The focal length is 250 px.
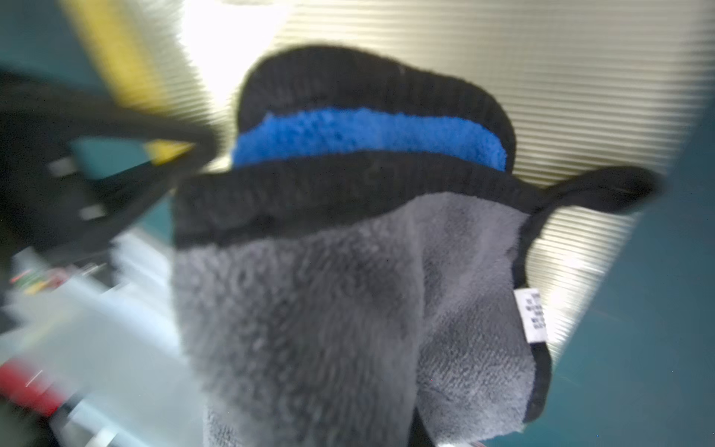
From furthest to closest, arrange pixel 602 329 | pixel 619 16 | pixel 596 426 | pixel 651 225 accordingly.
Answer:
pixel 596 426 > pixel 602 329 > pixel 651 225 > pixel 619 16

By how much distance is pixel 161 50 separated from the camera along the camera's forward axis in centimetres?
14.2

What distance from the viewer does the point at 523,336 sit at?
92 mm

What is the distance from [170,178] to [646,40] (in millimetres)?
217

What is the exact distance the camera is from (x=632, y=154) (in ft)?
0.344

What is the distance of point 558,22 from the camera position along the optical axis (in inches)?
3.74

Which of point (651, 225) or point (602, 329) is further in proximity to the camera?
point (602, 329)

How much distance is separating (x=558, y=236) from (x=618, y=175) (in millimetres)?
33

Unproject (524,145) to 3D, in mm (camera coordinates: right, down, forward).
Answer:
(75, -32, 114)

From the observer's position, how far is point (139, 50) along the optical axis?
0.145 meters

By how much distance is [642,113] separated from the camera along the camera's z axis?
9.9 cm

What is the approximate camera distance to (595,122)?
0.104m

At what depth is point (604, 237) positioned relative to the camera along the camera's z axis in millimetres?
121

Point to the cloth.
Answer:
[310, 310]

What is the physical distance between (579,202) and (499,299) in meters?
0.064

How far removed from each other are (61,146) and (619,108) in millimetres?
225

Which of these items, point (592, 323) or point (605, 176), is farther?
point (592, 323)

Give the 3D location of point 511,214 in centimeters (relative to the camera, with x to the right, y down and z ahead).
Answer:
(6.1, -0.3, 10.0)
